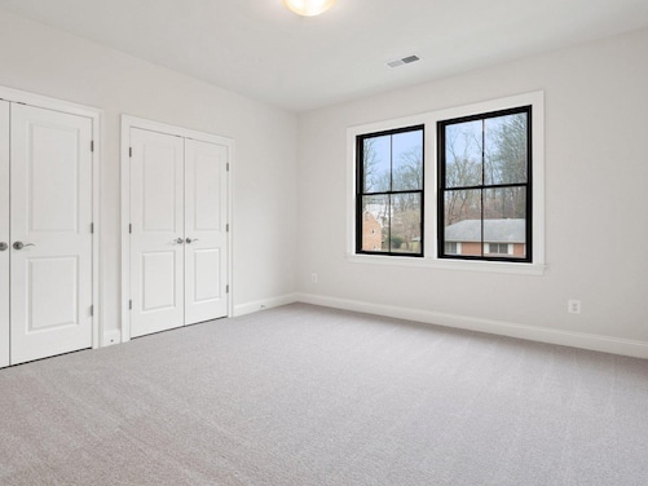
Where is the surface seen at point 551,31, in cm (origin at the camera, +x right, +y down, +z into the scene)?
(196, -184, 356)

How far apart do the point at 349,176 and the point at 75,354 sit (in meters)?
3.81

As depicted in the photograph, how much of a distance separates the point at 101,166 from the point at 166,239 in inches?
39.1

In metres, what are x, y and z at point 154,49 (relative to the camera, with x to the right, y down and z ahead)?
(-1.65, -1.88, 3.64)

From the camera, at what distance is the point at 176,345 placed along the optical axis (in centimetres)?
367

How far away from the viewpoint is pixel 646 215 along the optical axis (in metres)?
3.59

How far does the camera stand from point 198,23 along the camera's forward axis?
3.22 m

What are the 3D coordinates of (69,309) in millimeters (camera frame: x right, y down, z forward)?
(-2297, 600, 3341)

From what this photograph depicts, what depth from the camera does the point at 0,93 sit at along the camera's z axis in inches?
113

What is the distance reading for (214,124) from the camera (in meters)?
4.63

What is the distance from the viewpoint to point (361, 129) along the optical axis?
5.26 m

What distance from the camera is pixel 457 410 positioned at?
8.36 feet

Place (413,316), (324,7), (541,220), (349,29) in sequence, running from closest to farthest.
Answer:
(324,7) < (349,29) < (541,220) < (413,316)

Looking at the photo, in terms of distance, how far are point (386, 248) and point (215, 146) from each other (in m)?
2.53

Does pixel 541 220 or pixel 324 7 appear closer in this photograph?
pixel 324 7

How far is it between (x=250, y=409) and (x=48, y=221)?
238 centimetres

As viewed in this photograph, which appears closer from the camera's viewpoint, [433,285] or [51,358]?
[51,358]

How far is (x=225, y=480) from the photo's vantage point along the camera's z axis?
175 centimetres

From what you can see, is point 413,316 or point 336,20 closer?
point 336,20

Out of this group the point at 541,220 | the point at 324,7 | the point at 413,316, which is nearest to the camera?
the point at 324,7

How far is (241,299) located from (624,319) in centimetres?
398

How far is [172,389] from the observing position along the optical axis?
269 cm

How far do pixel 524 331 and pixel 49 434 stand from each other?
13.5 ft
